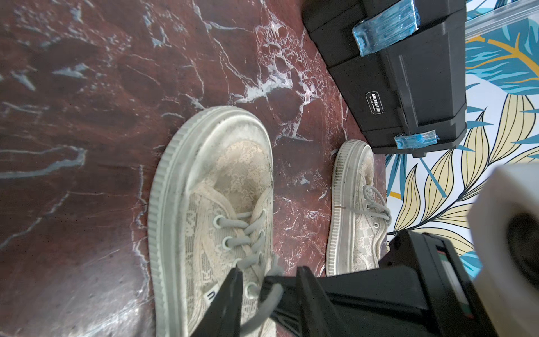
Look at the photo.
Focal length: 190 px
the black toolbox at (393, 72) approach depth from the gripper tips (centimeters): 27
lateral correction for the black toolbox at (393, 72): right
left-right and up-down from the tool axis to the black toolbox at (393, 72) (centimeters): 20 right / 8 up
